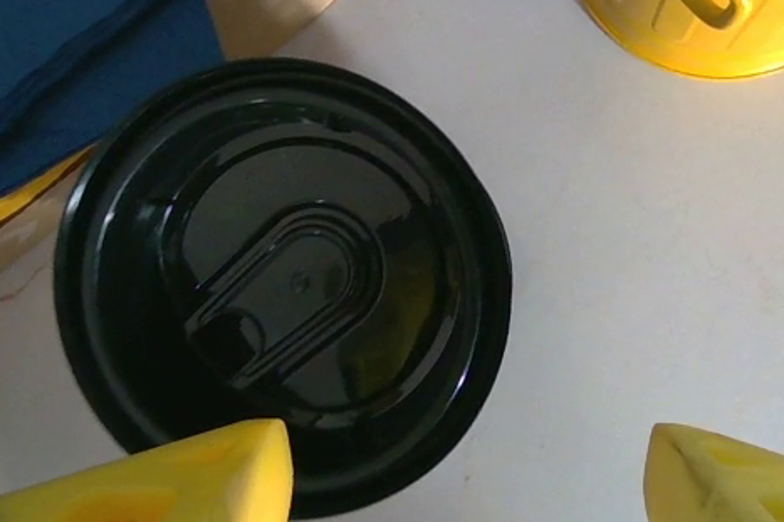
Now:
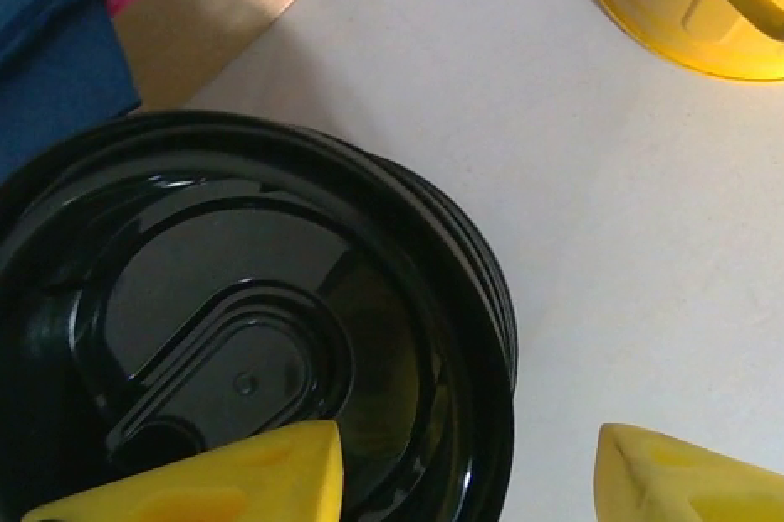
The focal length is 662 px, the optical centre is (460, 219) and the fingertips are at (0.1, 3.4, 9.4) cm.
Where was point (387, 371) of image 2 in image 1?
[410, 281]
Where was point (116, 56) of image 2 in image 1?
[208, 27]
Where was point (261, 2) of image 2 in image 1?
[307, 0]
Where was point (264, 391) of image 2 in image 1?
[313, 290]
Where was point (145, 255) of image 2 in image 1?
[222, 182]
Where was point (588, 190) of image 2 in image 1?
[575, 162]
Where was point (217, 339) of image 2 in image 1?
[280, 245]
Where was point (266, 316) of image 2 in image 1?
[321, 229]
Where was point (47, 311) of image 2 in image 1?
[144, 219]
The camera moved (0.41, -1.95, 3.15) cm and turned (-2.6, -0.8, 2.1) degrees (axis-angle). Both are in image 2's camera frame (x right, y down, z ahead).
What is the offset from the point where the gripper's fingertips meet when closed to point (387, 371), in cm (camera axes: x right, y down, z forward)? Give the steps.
Match in image 1: (410, 281)
Lens distortion: small
Without the rotation = (410, 281) rotated by (2.6, 0.8, -2.1) degrees = (421, 252)
Shift in y = 252 - 371 = -119 px
Pixels from centre = 252 - 219 = 33 px
Depth = (focal length * move down - pixels from centre * move ahead) / shift = (662 * (-1.95) - 33 * 3.15) / (-119) = (-1290.9 - 103.95) / (-119) = -1394.85 / (-119) = 11.7 cm
Right of the camera = (x - centre x) * depth / focal length = (387 - 460) * 11.7 / 662 = -1.3 cm
Down from the camera = (y - centre y) * depth / focal length = (371 - 219) * 11.7 / 662 = 2.7 cm
From the fingertips = (right, down, depth) - fingertips = (-1.3, 2.7, 11.7) - (0.1, 3.4, 9.4) = (-1.4, -0.7, 2.3) cm
If I closed now, would that point be between the fingertips? no
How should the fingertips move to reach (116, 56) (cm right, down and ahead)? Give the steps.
Match in image 1: (208, 27)
Lens distortion: small
Without the rotation = (208, 27) rotated by (2.6, 0.8, -2.1) degrees = (208, 4)
Shift in x = 208 - 116 = 92 px
Pixels from centre = 208 - 460 = -252 px
Depth = (focal length * move right - pixels from centre * move ahead) / shift = (662 * 0.41 - (-252) * 3.15) / 92 = (271.42 - (-793.8)) / 92 = 1065.22 / 92 = 11.6 cm
Right of the camera = (x - centre x) * depth / focal length = (116 - 460) * 11.6 / 662 = -6.0 cm
Down from the camera = (y - centre y) * depth / focal length = (56 - 219) * 11.6 / 662 = -2.9 cm
From the fingertips = (right, down, depth) - fingertips = (-6.0, -2.9, 11.6) - (0.1, 3.4, 9.4) = (-6.1, -6.3, 2.2) cm
If I closed now, would that point be between the fingertips? no
